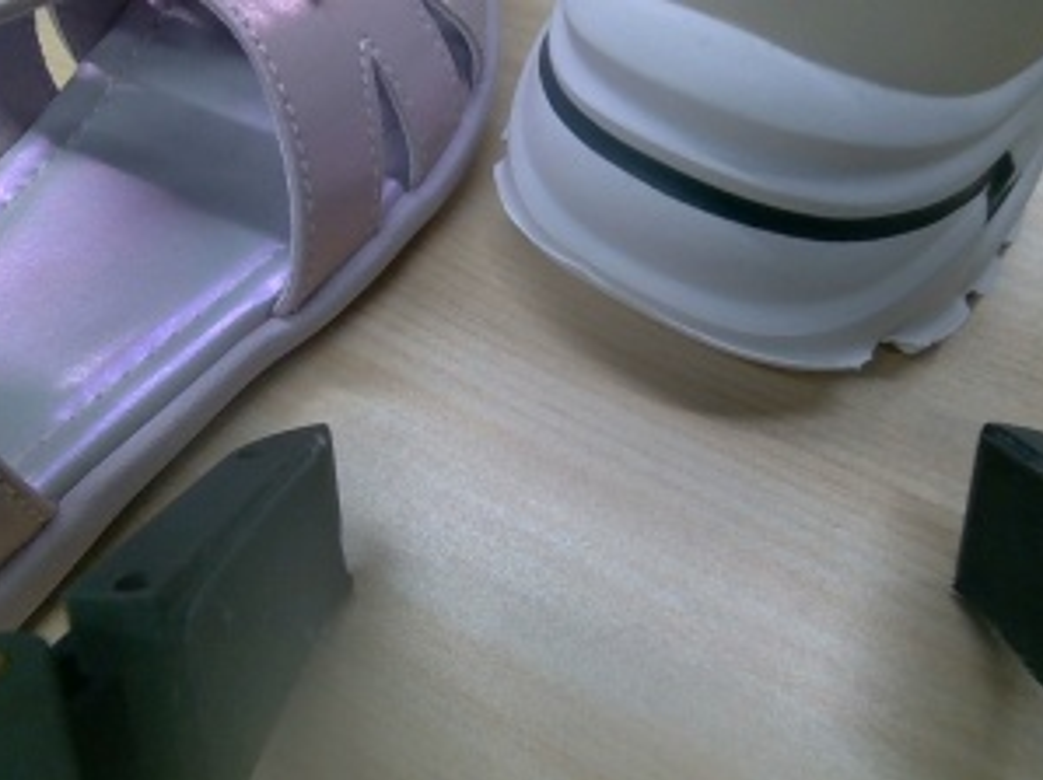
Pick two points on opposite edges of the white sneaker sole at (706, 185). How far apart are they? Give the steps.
Real size ≈ 7.8 cm
Endpoints: (498, 185), (1034, 185)
Size in the image = 1034 − 498 = 536 px
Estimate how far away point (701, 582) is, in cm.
10.0
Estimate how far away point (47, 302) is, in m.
0.109
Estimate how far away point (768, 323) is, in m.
0.100
